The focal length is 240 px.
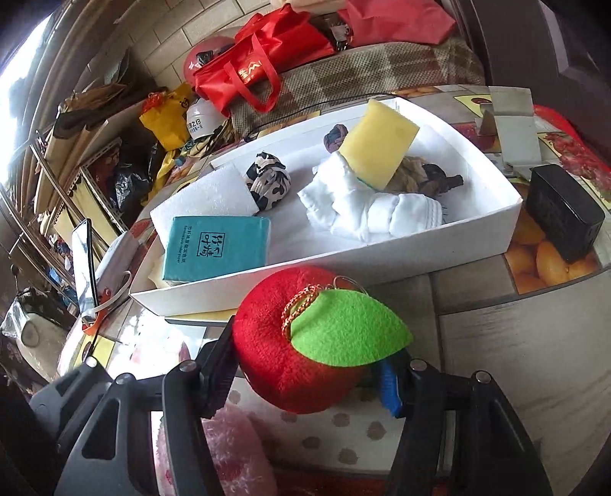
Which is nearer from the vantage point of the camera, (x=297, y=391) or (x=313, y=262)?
(x=297, y=391)

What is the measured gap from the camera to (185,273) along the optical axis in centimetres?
13.7

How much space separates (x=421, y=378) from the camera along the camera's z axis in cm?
6.5

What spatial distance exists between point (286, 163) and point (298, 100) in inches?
14.87

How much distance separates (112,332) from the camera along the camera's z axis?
0.22 m

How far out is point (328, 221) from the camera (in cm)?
12.6

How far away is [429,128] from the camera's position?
190mm

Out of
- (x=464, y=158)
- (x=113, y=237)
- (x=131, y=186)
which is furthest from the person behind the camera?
(x=113, y=237)

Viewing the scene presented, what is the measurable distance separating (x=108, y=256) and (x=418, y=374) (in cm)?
44.8

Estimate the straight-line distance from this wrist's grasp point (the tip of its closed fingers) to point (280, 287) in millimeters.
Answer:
43

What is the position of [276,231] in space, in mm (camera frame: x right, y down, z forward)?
(-23, -24, 202)

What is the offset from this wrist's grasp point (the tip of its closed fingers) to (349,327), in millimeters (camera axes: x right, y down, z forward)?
(14, -14, -57)

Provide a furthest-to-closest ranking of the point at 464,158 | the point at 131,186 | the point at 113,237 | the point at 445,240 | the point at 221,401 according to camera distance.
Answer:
the point at 113,237, the point at 131,186, the point at 464,158, the point at 445,240, the point at 221,401

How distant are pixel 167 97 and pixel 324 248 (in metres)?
0.95

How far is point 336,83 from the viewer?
1.539 feet

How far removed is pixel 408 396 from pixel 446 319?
6.1 centimetres

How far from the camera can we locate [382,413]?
0.09m

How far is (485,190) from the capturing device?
11.9cm

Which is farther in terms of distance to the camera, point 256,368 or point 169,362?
point 169,362

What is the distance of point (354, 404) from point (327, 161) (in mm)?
128

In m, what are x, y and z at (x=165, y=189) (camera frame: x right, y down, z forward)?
(-0.376, -0.189, 0.548)

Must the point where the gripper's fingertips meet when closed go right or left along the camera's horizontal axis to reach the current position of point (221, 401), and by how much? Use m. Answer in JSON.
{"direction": "left", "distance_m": 0.031}

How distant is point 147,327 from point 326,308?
0.21 metres

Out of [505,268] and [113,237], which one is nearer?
[505,268]

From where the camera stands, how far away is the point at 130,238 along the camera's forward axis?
0.35 metres

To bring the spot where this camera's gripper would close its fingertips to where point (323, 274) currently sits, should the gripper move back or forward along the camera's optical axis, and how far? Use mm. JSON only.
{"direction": "back", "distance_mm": 30}

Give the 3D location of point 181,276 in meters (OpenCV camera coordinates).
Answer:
(-0.077, 0.012, 0.137)
